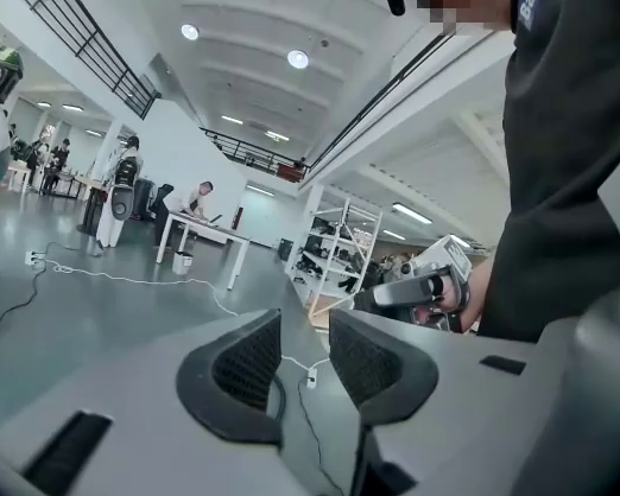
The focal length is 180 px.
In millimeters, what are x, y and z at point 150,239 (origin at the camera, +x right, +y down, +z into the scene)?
(-3047, -81, 2716)

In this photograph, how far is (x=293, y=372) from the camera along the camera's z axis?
4.152ft

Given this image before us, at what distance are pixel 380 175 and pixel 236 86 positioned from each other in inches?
236.06

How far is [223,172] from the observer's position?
165.22 inches

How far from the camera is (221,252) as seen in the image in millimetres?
3979

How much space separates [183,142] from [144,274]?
4079 millimetres

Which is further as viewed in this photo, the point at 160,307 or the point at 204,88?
the point at 204,88

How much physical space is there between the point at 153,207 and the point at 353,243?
15.907 ft

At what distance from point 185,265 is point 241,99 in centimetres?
667.2

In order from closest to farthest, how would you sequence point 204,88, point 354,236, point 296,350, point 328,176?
point 296,350 → point 354,236 → point 328,176 → point 204,88

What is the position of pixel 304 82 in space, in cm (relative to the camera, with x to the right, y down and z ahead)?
(-10.5, -480.1, 390.7)

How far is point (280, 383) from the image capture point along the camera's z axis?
1.10 m

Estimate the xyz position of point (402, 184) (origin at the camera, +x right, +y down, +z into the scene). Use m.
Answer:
(1.745, -1.154, 3.024)

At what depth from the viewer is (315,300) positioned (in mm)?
2301

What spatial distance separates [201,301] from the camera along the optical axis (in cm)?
172.0

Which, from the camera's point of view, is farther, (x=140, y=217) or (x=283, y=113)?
(x=283, y=113)

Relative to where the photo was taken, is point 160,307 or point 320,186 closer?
point 160,307

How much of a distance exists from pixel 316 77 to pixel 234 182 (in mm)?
3776

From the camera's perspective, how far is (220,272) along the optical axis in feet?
9.06

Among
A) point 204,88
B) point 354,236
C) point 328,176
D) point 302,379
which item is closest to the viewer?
point 302,379

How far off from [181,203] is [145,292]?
150.3 centimetres

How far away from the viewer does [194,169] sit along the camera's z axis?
391.6 centimetres

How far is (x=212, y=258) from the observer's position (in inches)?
129.32
